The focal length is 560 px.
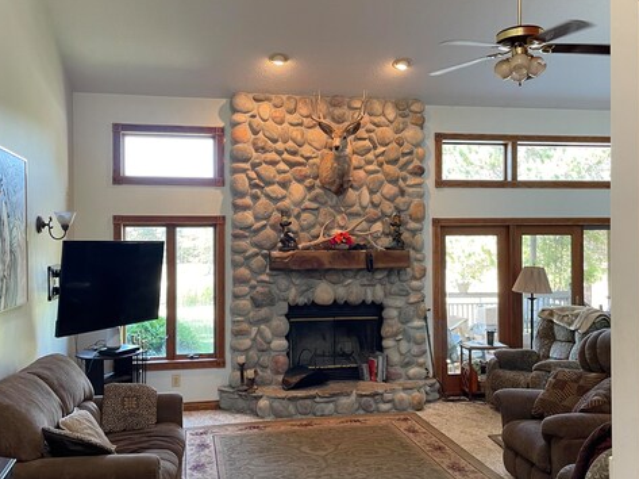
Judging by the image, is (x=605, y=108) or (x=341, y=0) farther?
(x=605, y=108)

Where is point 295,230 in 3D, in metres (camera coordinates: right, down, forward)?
(-0.26, -0.09, 5.98)

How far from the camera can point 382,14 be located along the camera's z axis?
4.83 m

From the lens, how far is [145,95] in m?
5.87

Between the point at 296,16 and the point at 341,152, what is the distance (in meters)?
1.51

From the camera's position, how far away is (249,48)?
522cm

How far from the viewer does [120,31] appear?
488 centimetres

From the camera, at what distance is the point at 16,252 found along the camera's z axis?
141 inches

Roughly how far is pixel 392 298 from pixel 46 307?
3455 mm

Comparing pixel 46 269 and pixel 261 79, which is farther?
pixel 261 79

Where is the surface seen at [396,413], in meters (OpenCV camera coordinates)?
(0.79, 1.77, 5.71)

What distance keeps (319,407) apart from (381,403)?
2.15 feet

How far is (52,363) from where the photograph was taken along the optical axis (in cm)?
359

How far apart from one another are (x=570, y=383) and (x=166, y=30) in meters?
4.26

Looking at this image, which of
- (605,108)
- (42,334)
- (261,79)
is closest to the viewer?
(42,334)

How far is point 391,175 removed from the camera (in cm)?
622

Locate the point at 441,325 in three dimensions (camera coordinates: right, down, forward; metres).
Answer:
(1.38, 0.98, 6.38)

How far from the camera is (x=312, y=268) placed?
5.81 m

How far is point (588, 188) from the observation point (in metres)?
6.76

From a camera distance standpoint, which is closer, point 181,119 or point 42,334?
point 42,334

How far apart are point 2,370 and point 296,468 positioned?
2157 millimetres

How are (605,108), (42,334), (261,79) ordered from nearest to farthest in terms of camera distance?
(42,334) → (261,79) → (605,108)

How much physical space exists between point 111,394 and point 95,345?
1.81 meters
